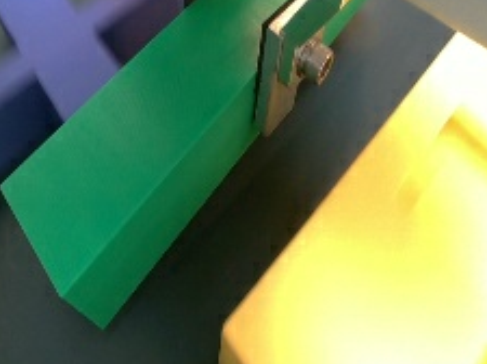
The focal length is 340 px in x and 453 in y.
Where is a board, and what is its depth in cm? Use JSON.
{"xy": [382, 276], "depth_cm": 9.2}
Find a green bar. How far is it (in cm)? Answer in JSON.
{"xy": [159, 152], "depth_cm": 10.8}
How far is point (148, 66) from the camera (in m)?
0.121
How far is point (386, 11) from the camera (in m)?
0.218
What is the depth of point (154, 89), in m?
0.117
